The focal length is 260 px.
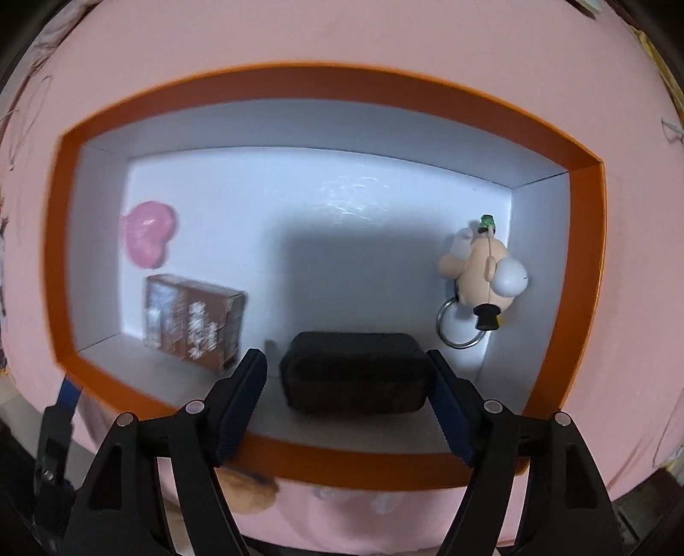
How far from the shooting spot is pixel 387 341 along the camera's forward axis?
0.11 metres

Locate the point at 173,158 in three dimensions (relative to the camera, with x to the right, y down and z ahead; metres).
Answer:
(-0.101, -0.076, 0.120)

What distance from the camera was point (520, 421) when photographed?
6.1 centimetres

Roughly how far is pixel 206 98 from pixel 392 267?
0.350 ft

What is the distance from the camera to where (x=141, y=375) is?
105 millimetres

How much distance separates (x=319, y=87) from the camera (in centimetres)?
6.3

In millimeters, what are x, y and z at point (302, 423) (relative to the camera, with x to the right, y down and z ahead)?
(-18, 63, 108)

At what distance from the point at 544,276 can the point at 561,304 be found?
0.02 m

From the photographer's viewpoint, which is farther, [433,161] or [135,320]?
[135,320]

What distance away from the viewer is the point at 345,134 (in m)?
0.10

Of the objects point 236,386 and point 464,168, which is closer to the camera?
point 236,386

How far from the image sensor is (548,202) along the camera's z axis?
0.09m

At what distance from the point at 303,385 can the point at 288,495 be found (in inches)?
4.90

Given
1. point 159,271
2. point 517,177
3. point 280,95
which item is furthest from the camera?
point 159,271

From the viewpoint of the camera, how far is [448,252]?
11.8 cm

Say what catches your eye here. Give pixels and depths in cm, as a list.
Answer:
- black case (354, 377): 9.7 cm
- orange box (342, 81): 5.9 cm
- pink heart (147, 233): 11.8 cm
- brown carton (192, 324): 11.3 cm
- plush keychain (483, 273): 10.6 cm

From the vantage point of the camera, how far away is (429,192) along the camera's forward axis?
0.378 ft

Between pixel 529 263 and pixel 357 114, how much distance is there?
10.4cm
